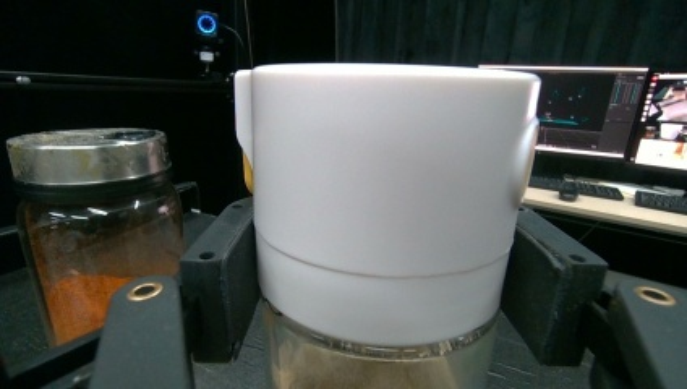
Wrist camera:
Please estimate how far the jar at 93,226 lies from point 179,93.
approx 103.4 centimetres
what depth is the jar at 93,226 at
Its depth is about 12.1 centimetres.
is the camera less than 20 centimetres away from point 86,206
yes
Find the difference in distance from the camera, point 179,93 versus point 25,114.
Close to 29.0 centimetres.
